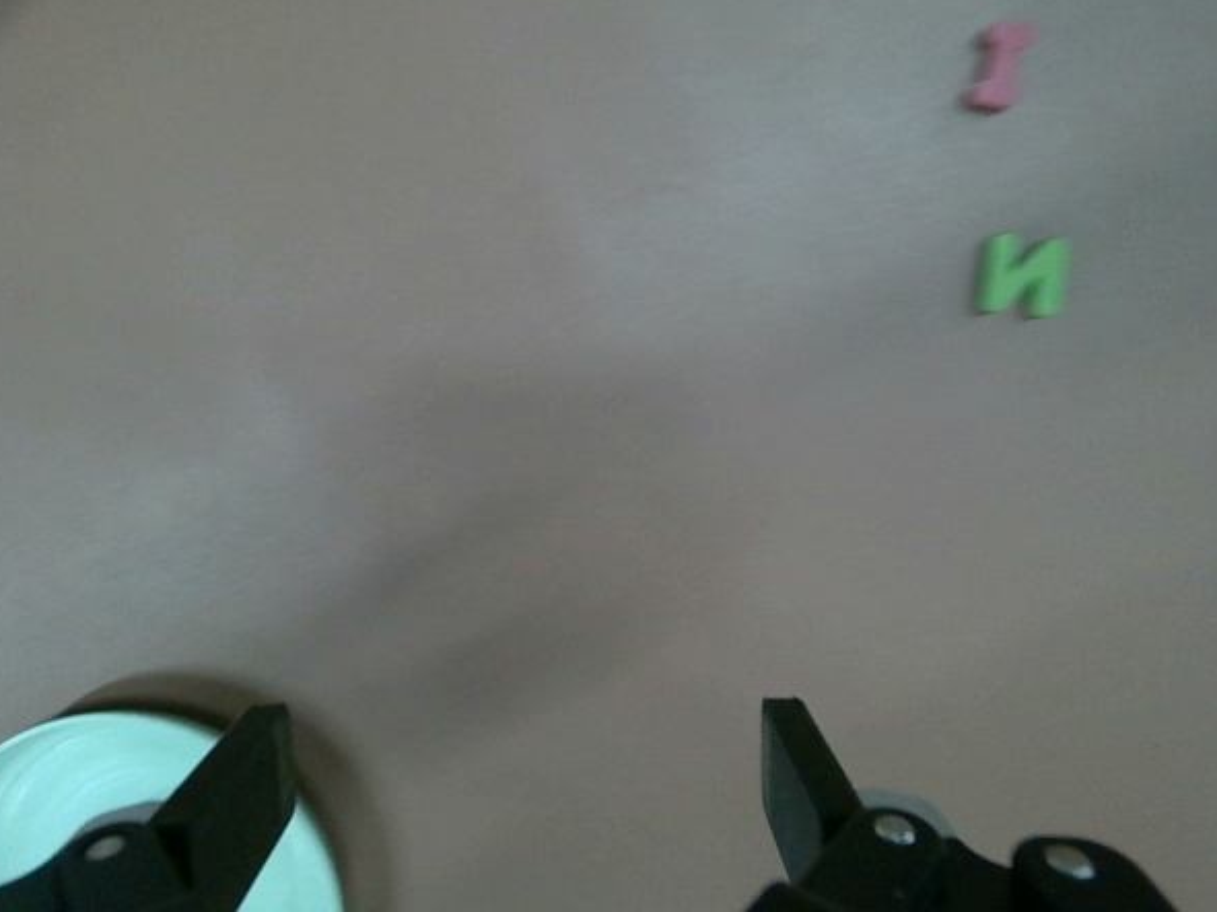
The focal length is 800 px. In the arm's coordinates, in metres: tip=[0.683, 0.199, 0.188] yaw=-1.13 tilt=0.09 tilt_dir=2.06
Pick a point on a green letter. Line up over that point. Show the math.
Green letter: pixel (1034, 278)
Going straight down, the gripper lands at: (591, 505)
Gap right in the image ≈ 0.183 m
Gap up in the image ≈ 0.096 m
Image right, in the arm's axes = (cos(yaw), sin(yaw)) = (cos(-1.13), sin(-1.13)) = (0.427, -0.904)
Image up, in the arm's axes = (-sin(yaw), cos(yaw)) = (0.904, 0.427)
Move = gap right × image right + gap up × image up = 0.183 × (0.427, -0.904) + 0.096 × (0.904, 0.427) = (0.165, -0.124) m
Goal = tip + move = (0.683, 0.199) + (0.165, -0.124) = (0.848, 0.075) m
Distance to move = √(0.165² + (-0.124)²) = 0.206 m
Lined up to begin with (within 0.02 m)? 0.206 ≥ 0.02, so no
